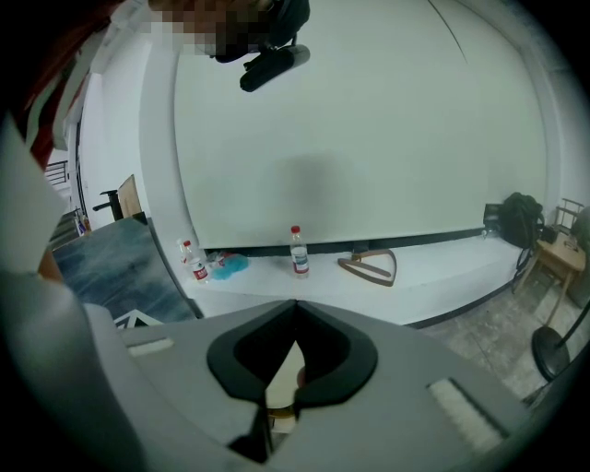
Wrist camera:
Which one is more in the foreground, pixel [315, 234] or pixel [391, 289]?
(A) pixel [315, 234]
(B) pixel [391, 289]
B
For this photo, is pixel [353, 166] or pixel [268, 271] closer to the camera?
(A) pixel [353, 166]
(B) pixel [268, 271]
A
I'd like the distance from the camera to pixel [422, 220].
(A) 513 mm
(B) 1025 mm
(C) 256 mm
(D) 2051 mm
A
Find the depth of pixel [374, 215].
(A) 2868 mm
(B) 945 mm
(C) 1646 mm
(D) 542 mm
D
